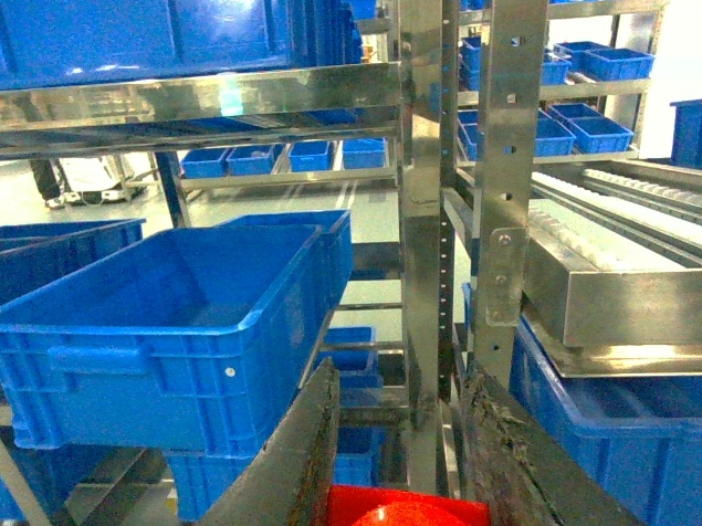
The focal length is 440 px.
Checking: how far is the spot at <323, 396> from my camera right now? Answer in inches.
Maybe 3.3 inches.

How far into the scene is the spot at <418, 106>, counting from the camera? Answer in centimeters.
That's 42.8 centimeters.

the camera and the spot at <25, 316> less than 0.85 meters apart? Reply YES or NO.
YES

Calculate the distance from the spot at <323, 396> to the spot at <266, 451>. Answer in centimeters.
Around 1.6 centimeters, point to point.

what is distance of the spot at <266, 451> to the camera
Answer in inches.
Its depth is about 2.8 inches.

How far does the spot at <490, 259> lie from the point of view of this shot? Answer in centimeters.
Approximately 50.3 centimeters.

